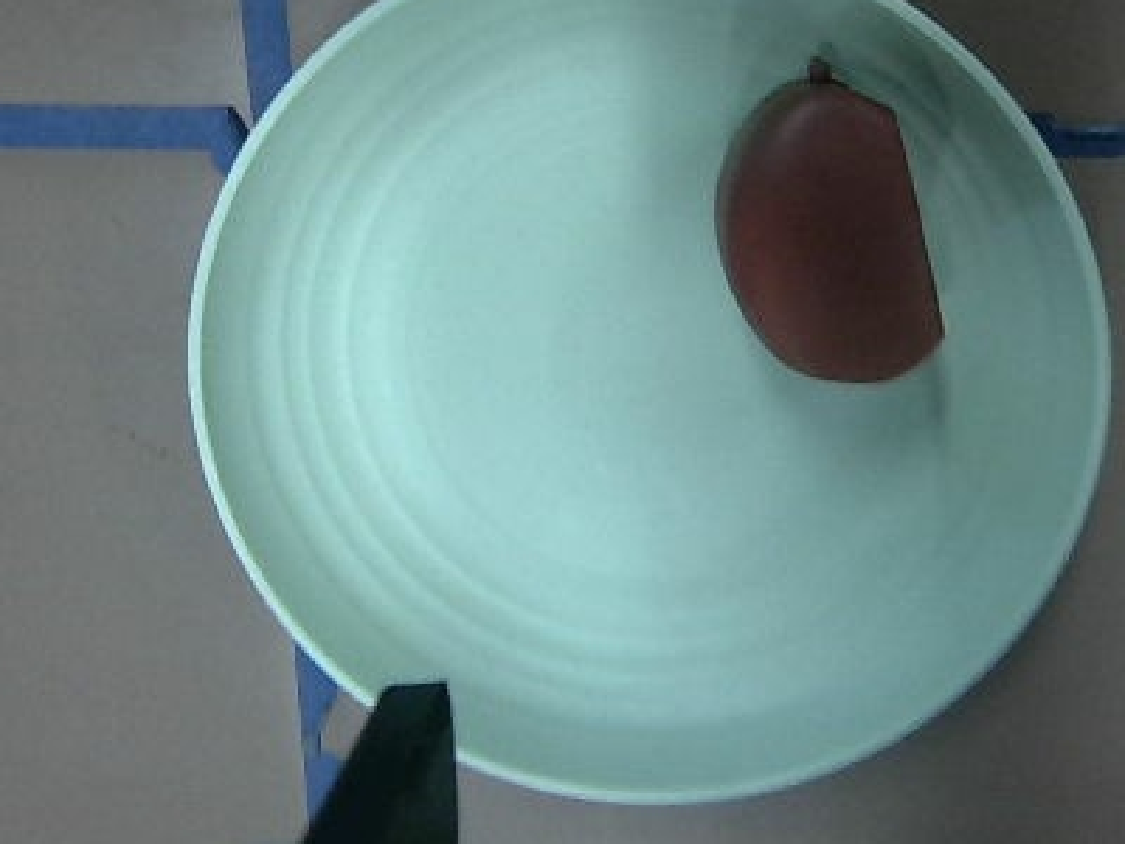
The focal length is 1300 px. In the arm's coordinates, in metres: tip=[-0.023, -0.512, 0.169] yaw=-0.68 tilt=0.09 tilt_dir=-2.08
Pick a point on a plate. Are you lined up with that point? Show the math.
Plate: at (510, 454)
Going straight down, the gripper lands at: (774, 368)
Error right in the picture ≈ -0.063 m
Error up in the picture ≈ -0.020 m
Picture right, in the arm's axes = (cos(yaw), sin(yaw)) = (cos(-0.68), sin(-0.68)) = (0.778, -0.629)
Picture up, in the arm's axes = (-sin(yaw), cos(yaw)) = (0.629, 0.778)
Move = error right · picture right + error up · picture up = -0.063 · (0.778, -0.629) + (-0.020) · (0.629, 0.778) = (-0.062, 0.024) m
Goal = tip + move = (-0.023, -0.512) + (-0.062, 0.024) = (-0.085, -0.488) m
Length of the move = √((-0.062)² + 0.024²) = 0.066 m
Lined up (within 0.02 m)? 0.066 ≥ 0.02, so no
